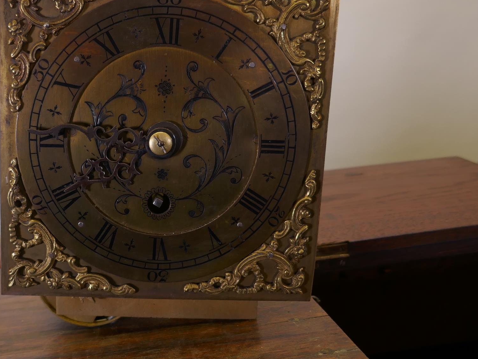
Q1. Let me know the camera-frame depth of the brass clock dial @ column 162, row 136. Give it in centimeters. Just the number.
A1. 35.9

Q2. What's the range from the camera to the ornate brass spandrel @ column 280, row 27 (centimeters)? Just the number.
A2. 35.4

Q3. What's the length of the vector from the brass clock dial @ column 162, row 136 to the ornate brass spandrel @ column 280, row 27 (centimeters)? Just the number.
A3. 7.6

